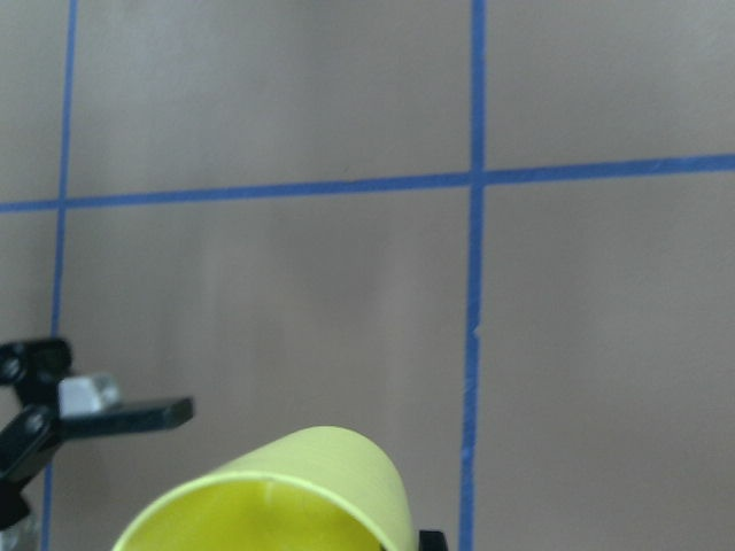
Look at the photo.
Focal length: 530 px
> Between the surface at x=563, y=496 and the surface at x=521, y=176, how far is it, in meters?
0.213 m.
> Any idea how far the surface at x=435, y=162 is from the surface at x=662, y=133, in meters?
0.147 m.
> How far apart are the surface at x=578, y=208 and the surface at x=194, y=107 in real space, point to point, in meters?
0.323 m.
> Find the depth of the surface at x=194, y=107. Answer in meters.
0.456 m.
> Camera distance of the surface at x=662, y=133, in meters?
0.338 m.
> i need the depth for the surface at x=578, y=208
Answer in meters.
0.352 m.
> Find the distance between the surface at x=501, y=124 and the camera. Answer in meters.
0.371 m.
